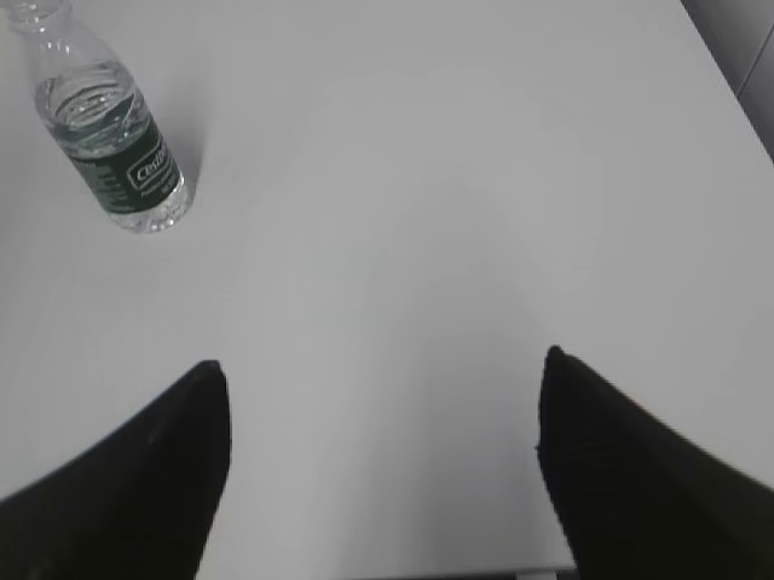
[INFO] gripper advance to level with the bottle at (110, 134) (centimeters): 26.9
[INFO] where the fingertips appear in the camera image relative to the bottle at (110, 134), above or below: below
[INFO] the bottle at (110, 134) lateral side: left
